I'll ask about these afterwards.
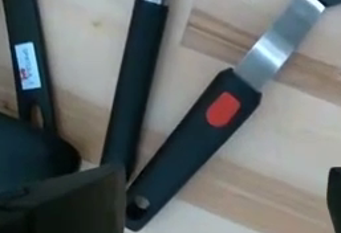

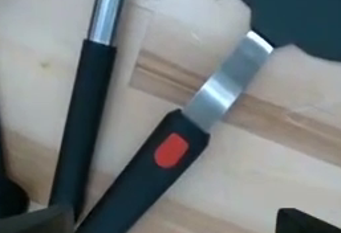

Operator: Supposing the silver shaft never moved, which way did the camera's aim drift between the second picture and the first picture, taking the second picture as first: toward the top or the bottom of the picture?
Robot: The bottom
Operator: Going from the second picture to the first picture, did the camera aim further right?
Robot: No
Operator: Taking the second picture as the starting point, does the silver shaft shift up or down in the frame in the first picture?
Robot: Up
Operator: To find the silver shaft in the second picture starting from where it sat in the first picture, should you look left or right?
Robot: Left
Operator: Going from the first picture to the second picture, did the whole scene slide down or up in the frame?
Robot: Down
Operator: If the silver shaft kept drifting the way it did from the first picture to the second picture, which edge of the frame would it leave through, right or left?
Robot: Left
